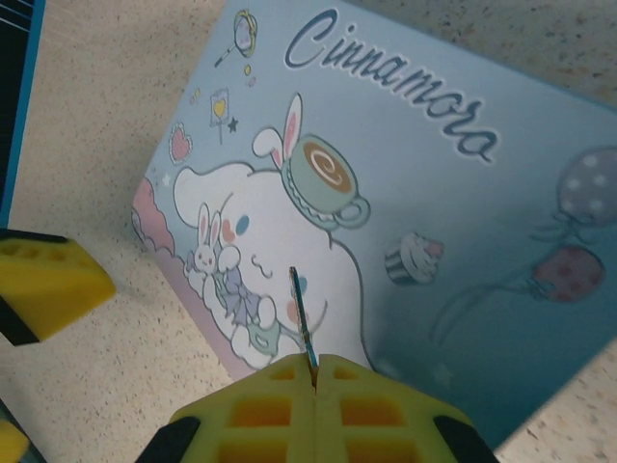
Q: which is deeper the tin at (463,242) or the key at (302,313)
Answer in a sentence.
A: That would be the key.
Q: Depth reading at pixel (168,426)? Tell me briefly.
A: About 6.2 cm from the camera.
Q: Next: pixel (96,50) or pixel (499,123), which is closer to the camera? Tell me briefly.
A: Closer: pixel (499,123)
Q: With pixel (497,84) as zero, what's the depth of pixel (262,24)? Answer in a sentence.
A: My estimate is 5.1 cm.
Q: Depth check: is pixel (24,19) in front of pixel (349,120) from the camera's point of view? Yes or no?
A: No
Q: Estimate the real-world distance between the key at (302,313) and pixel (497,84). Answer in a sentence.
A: My estimate is 8.2 cm.
